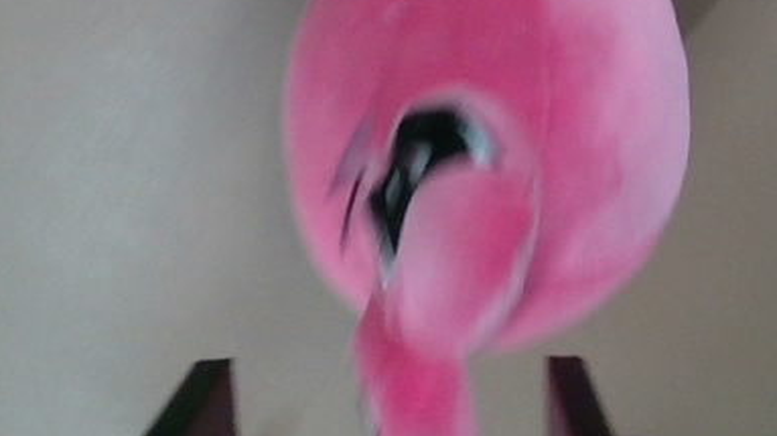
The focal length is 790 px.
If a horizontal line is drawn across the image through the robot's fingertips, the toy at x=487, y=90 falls above it.
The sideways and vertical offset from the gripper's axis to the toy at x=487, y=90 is 2 centimetres to the right and 6 centimetres up.
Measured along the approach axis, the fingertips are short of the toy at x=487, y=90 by 5 centimetres.
